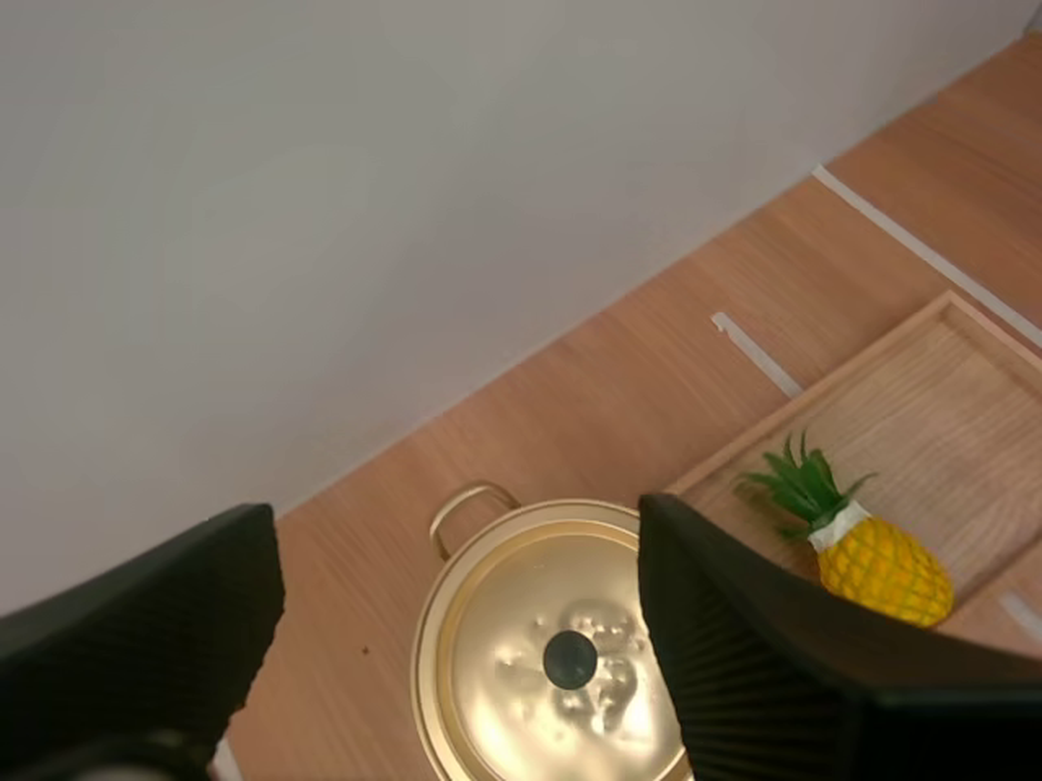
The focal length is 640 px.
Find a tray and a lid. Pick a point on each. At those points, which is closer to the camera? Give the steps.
Tray: at (961, 409), depth: about 42.6 cm
Lid: at (562, 659), depth: about 29.8 cm
Comparison: 29.8 < 42.6
Closer: lid
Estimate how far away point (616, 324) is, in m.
0.494
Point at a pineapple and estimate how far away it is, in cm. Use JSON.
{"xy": [863, 558], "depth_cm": 34.1}
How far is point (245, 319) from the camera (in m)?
0.297
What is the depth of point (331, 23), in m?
0.217
